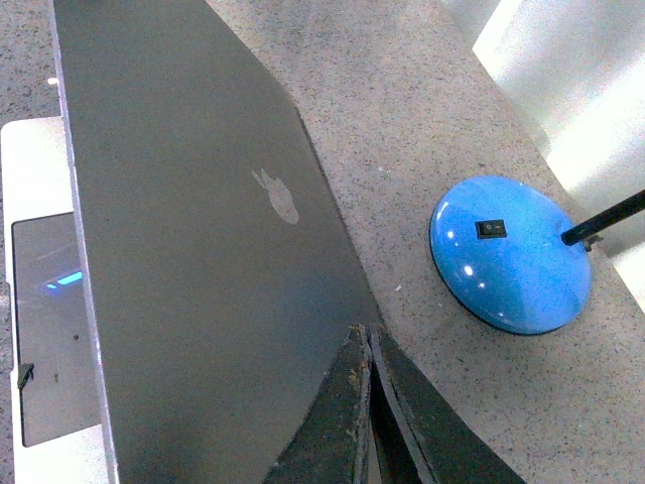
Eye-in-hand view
What would you say the width of the blue shade at x=522, y=281 is?
A) 137 mm B) 263 mm
Answer: A
I'm trying to figure out if the pale logo at x=280, y=197 or the blue shade at x=522, y=281 is closer to the camera. Which?
A) the pale logo B) the blue shade
Answer: A
